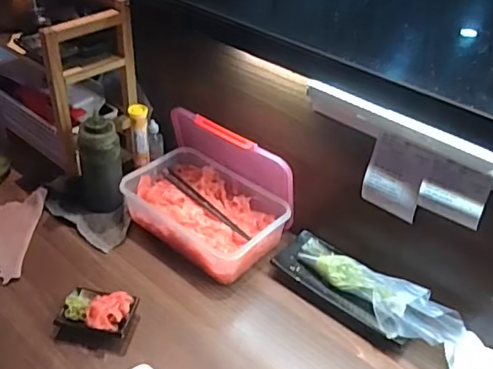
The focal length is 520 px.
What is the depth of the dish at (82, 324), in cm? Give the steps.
Edges: (62, 303), (134, 316)
Physical size ≈ 10.1 cm
Apparent size = √((134 − 62)² + (316 − 303)²) = 73 px
Distance = focal length × physical size / apparent size = 520 × 10.1 / 73 = 71.9 cm
